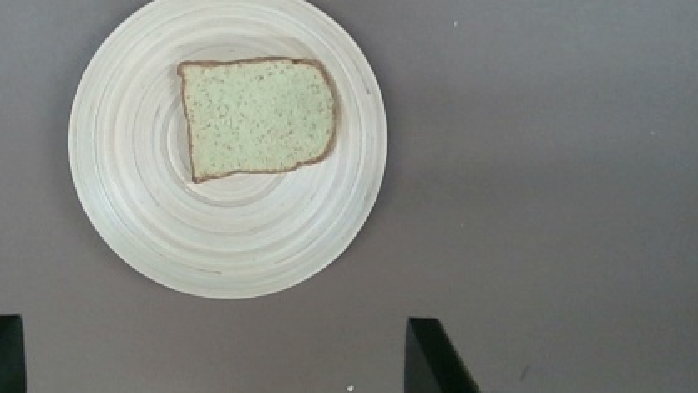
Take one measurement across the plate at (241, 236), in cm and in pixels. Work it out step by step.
Physical size ≈ 30.6 cm
Edges: (86, 69), (370, 211)
Size in the image = √((370 - 86)² + (211 - 69)²) = 318 px
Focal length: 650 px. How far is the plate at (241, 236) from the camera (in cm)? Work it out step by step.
Distance from the camera = focal length · physical size / size in the image = 650 · 30.6 / 318 = 62.5 cm
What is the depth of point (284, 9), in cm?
61.5
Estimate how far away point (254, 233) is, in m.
0.650
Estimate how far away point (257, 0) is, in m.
0.613
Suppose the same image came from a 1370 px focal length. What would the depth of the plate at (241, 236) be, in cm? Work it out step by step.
Distance from the camera = focal length · physical size / size in the image = 1370 · 30.6 / 318 = 131.8 cm
